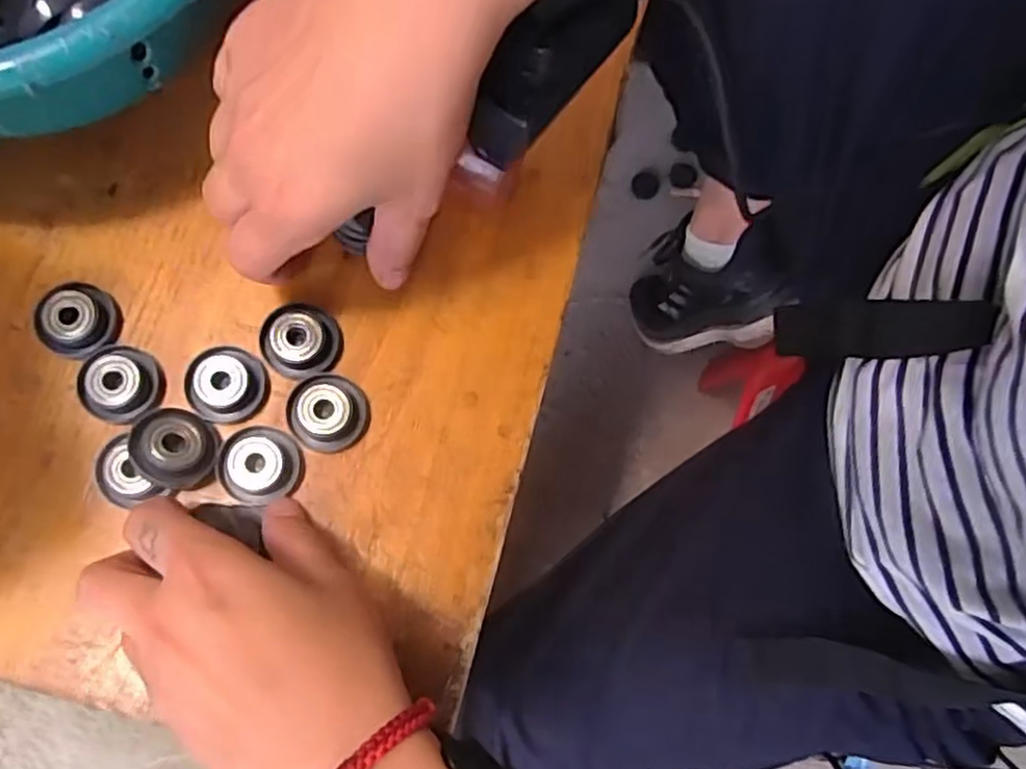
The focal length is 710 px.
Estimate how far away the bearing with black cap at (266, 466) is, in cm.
29.3
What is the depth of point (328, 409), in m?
0.293
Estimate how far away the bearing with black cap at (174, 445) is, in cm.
28.7
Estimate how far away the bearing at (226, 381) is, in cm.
29.7
